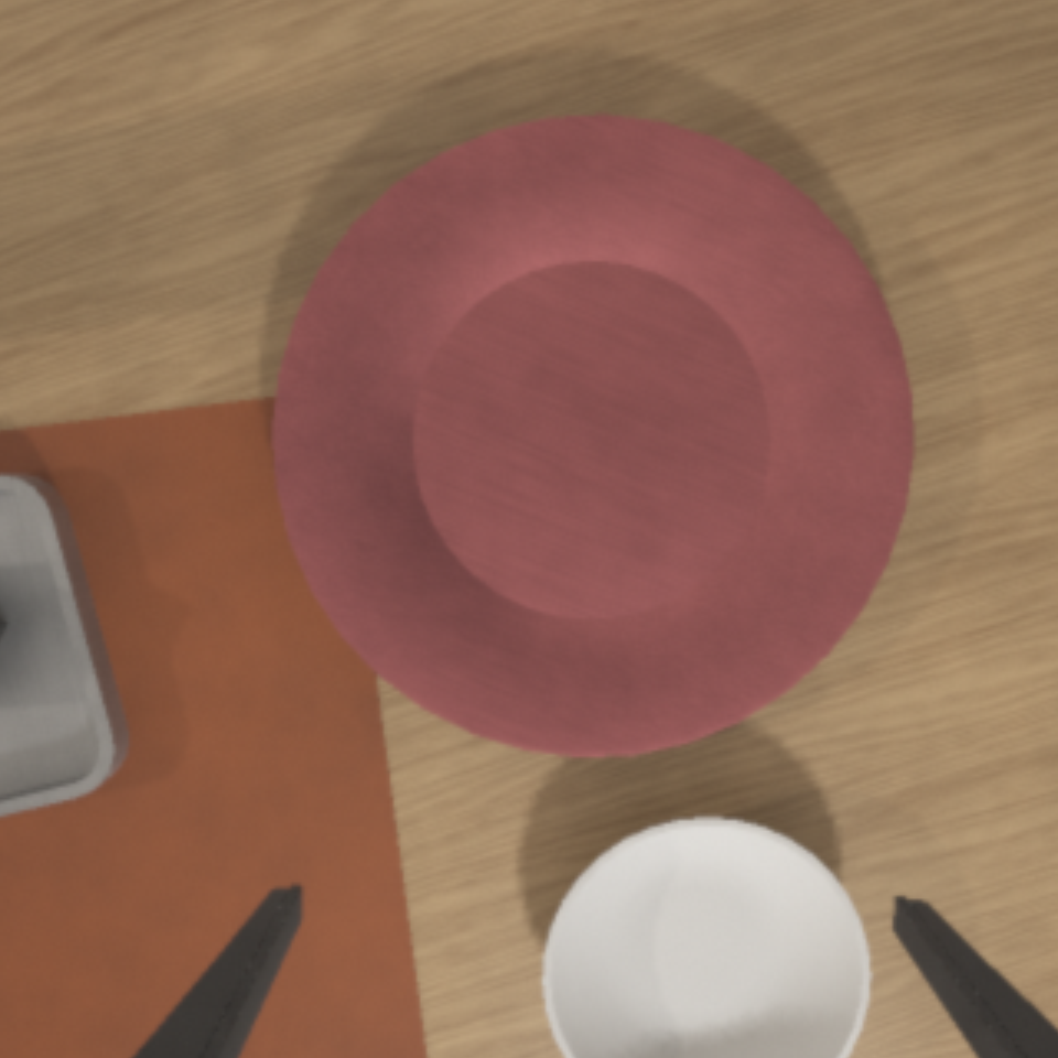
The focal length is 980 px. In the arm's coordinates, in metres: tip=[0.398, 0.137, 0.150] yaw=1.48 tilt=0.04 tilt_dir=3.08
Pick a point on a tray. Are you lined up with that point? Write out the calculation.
Tray: at (21, 699)
Where the gripper would land: (562, 622)
Gap right in the image ≈ -0.217 m
Gap up in the image ≈ -0.037 m
Image right, in the arm's axes = (cos(yaw), sin(yaw)) = (cos(1.48), sin(1.48)) = (0.091, 0.996)
Image up, in the arm's axes = (-sin(yaw), cos(yaw)) = (-0.996, 0.091)
Move = gap right * image right + gap up * image up = -0.217 * (0.091, 0.996) + (-0.037) * (-0.996, 0.091) = (0.017, -0.219) m
New position = tip + move = (0.398, 0.137) + (0.017, -0.219) = (0.415, -0.082) m
Distance to move = sqrt(0.017^2 + (-0.219)^2) = 0.220 m
Lined up (within 0.02 m)? 0.220 >= 0.02, so no
